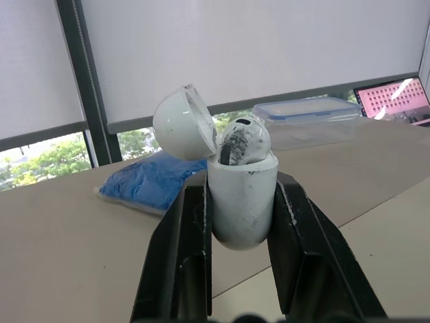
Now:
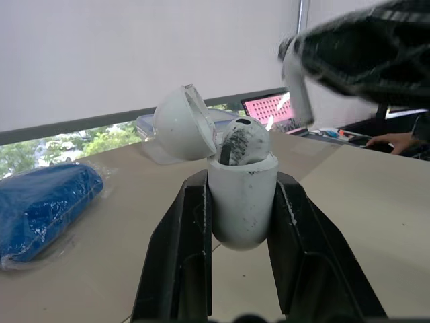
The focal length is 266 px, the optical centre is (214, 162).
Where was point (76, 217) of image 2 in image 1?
hidden
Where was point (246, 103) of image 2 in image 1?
[360, 92]
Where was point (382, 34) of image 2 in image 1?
moved
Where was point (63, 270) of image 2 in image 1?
hidden
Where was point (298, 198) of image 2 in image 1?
on the gripper
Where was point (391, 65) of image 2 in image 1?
moved
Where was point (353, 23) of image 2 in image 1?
moved
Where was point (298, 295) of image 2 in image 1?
on the gripper
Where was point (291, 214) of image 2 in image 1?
on the gripper
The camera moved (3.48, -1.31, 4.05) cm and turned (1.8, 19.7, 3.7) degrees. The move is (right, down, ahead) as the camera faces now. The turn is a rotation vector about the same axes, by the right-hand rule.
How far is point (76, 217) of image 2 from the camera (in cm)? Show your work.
Same point in image 1: hidden, so can't triangulate
Depth by eye ≈ 30.1 cm
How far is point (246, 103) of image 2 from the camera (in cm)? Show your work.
Same point in image 1: (360, 92)
Lens distortion: small
With the camera's turn undone = (360, 92) rotated by (-1.8, -19.7, -3.7) degrees = (252, 103)
Disparity in x = 252 − 246 = 6 px, too small to triangulate
Depth by eye ≈ 98.4 cm
